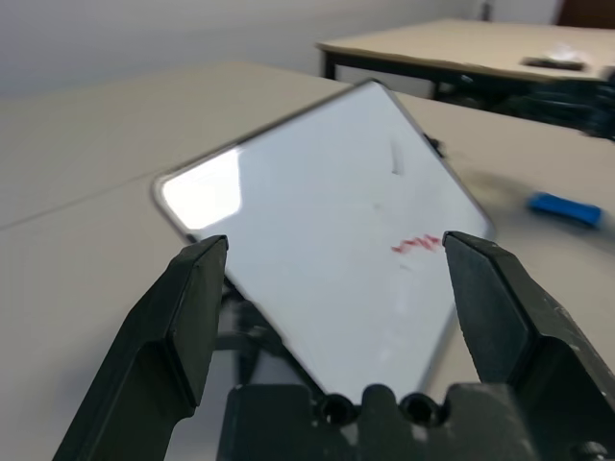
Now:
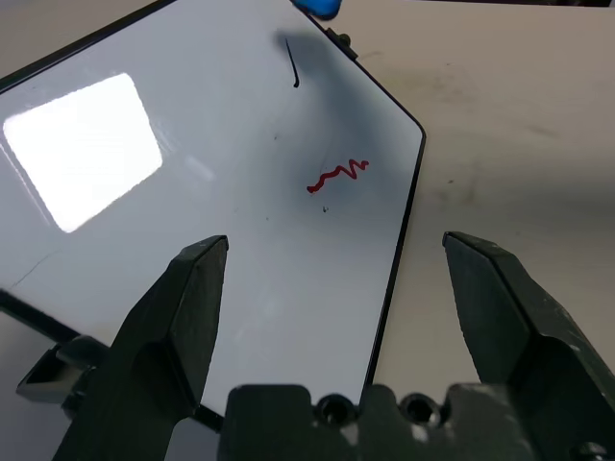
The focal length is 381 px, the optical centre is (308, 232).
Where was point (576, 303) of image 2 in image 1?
hidden
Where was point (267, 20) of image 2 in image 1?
[381, 124]
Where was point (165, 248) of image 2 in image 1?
[297, 265]
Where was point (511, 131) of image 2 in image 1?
[570, 240]
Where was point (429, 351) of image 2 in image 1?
hidden
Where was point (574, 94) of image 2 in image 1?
out of view
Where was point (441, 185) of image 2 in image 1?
hidden
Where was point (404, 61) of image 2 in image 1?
[483, 166]
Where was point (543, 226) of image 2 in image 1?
[584, 322]
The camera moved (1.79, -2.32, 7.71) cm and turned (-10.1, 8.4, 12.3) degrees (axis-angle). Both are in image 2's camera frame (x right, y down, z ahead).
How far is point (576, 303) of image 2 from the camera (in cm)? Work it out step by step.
Same point in image 1: hidden, so can't triangulate
Depth: about 21.2 cm
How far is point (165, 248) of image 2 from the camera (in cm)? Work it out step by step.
Same point in image 1: (297, 265)
Lens distortion: small
Without the rotation = (297, 265) rotated by (10.1, -8.4, -12.3) degrees = (241, 206)
Parallax in x = 241 - 165 = 76 px
Pixels from centre = 241 - 308 = -67 px
Depth = (focal length * move right - pixels from centre * move ahead) / parallax = (381 * 1.79 - (-67) * 7.71) / 76 = (681.99 - (-516.57)) / 76 = 1198.56 / 76 = 15.8 cm
